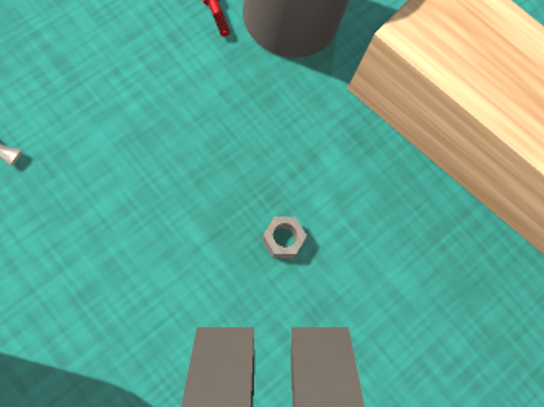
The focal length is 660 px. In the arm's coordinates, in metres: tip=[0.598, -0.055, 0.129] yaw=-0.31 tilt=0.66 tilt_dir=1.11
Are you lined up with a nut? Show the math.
Nut: pixel (289, 225)
Where the gripper would land, going straight down: (249, 361)
Gap right in the picture ≈ 0.013 m
Gap up in the picture ≈ 0.045 m
Picture right, in the arm's axes = (cos(yaw), sin(yaw)) = (cos(-0.31), sin(-0.31)) = (0.952, -0.305)
Picture up, in the arm's axes = (-sin(yaw), cos(yaw)) = (0.305, 0.952)
Move = gap right * picture right + gap up * picture up = 0.013 * (0.952, -0.305) + 0.045 * (0.305, 0.952) = (0.026, 0.039) m
New position = tip + move = (0.598, -0.055) + (0.026, 0.039) = (0.624, -0.016) m
Distance to move = sqrt(0.026^2 + 0.039^2) = 0.047 m
Lined up (within 0.02 m)? 0.047 >= 0.02, so no
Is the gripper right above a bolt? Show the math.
Bolt: pixel (219, 17)
Where the gripper would land, going straight down: (249, 361)
Gap right in the picture ≈ -0.013 m
Gap up in the picture ≈ 0.125 m
Picture right, in the arm's axes = (cos(yaw), sin(yaw)) = (cos(-0.31), sin(-0.31)) = (0.952, -0.305)
Picture up, in the arm's axes = (-sin(yaw), cos(yaw)) = (0.305, 0.952)
Move = gap right * picture right + gap up * picture up = -0.013 * (0.952, -0.305) + 0.125 * (0.305, 0.952) = (0.026, 0.123) m
New position = tip + move = (0.598, -0.055) + (0.026, 0.123) = (0.624, 0.068) m
Distance to move = sqrt(0.026^2 + 0.123^2) = 0.126 m
Lined up (within 0.02 m)? 0.126 >= 0.02, so no
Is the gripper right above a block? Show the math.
Block: pixel (510, 111)
Where the gripper would land, going straight down: (249, 361)
Gap right in the picture ≈ 0.079 m
Gap up in the picture ≈ 0.075 m
Picture right, in the arm's axes = (cos(yaw), sin(yaw)) = (cos(-0.31), sin(-0.31)) = (0.952, -0.305)
Picture up, in the arm's axes = (-sin(yaw), cos(yaw)) = (0.305, 0.952)
Move = gap right * picture right + gap up * picture up = 0.079 * (0.952, -0.305) + 0.075 * (0.305, 0.952) = (0.098, 0.047) m
New position = tip + move = (0.598, -0.055) + (0.098, 0.047) = (0.696, -0.008) m
Distance to move = sqrt(0.098^2 + 0.047^2) = 0.109 m
Lined up (within 0.02 m)? 0.109 >= 0.02, so no
